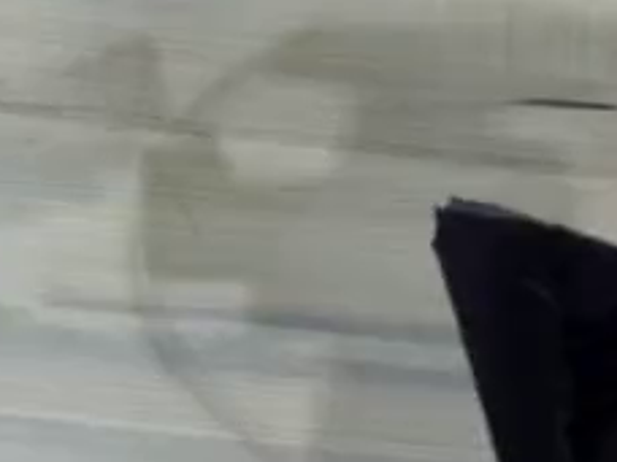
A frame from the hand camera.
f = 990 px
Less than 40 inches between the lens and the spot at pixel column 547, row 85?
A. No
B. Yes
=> B. Yes
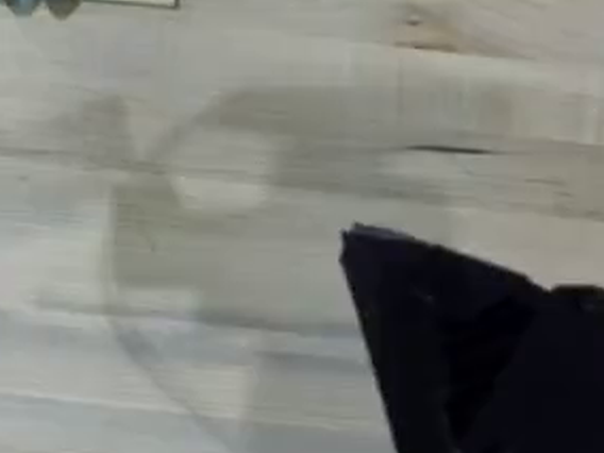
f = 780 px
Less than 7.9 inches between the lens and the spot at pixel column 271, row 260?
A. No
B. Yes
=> A. No
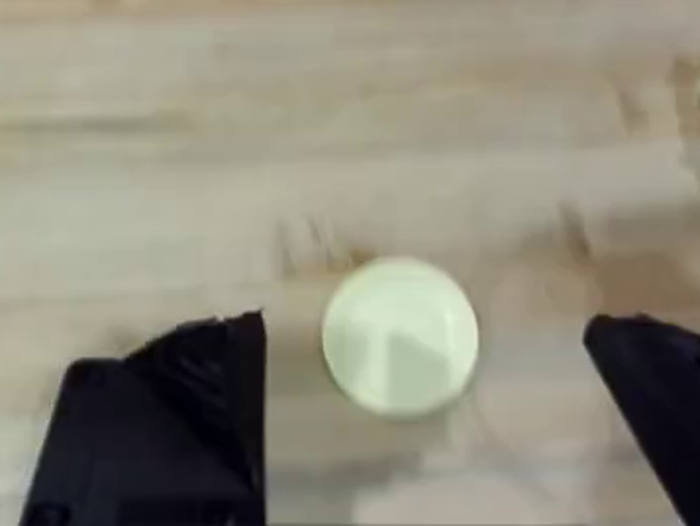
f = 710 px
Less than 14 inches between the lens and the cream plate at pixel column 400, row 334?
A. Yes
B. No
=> B. No
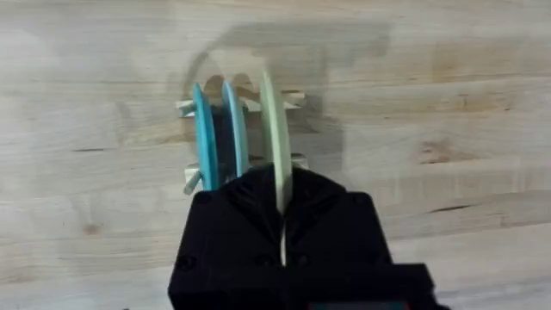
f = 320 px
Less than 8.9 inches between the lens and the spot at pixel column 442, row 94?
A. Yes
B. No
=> B. No
